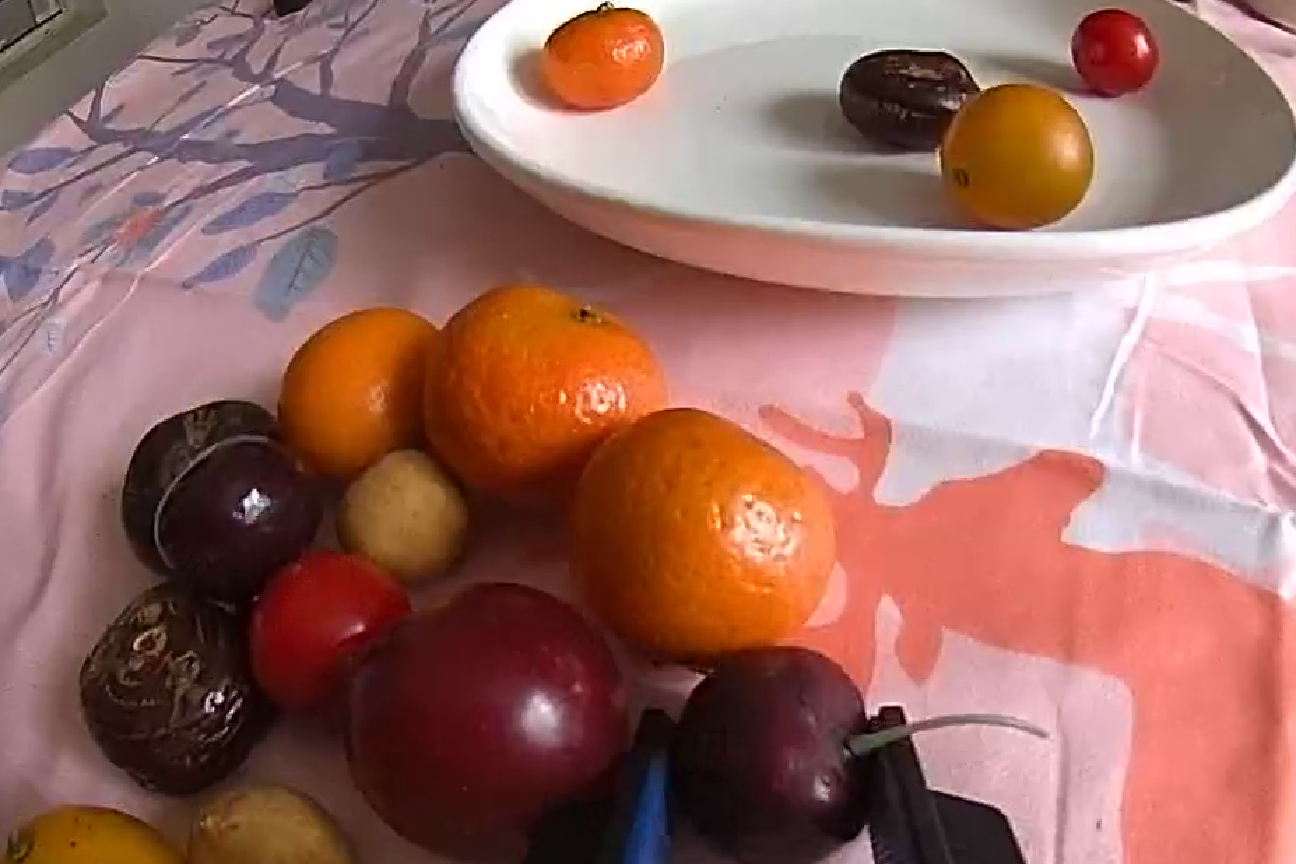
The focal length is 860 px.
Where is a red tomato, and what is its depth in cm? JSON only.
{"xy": [1116, 56], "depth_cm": 23.7}
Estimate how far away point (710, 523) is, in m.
0.115
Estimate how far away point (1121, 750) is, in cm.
12.6
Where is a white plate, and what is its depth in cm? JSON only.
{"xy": [743, 169], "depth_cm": 22.1}
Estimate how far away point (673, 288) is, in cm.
20.0
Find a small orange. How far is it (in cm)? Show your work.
Position in the image: (696, 530)
Edges: (579, 481), (818, 601)
Apparent size = sqrt((818 - 579)**2 + (601 - 481)**2) = 267 px
Actual size ~ 3.9 cm
Distance = focal length * actual size / apparent size = 860 * 3.9 / 267 = 12.6 cm
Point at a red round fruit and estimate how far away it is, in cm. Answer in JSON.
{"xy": [323, 606], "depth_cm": 12.0}
